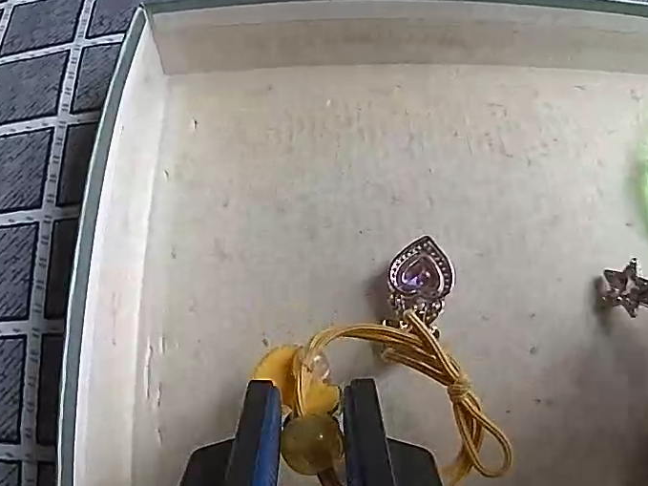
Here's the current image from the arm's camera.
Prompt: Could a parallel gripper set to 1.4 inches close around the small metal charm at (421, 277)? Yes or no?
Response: Yes.

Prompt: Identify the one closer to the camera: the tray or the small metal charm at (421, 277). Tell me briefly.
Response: the small metal charm

